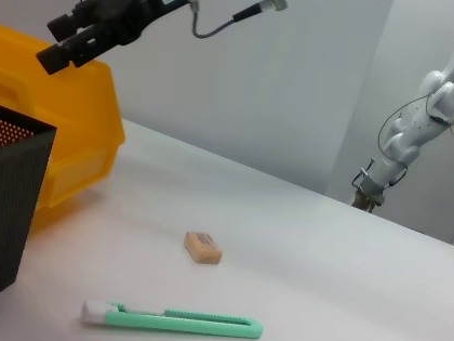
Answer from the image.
Can I get the width of the tan eraser? Answer in cm.
About 2.7 cm.
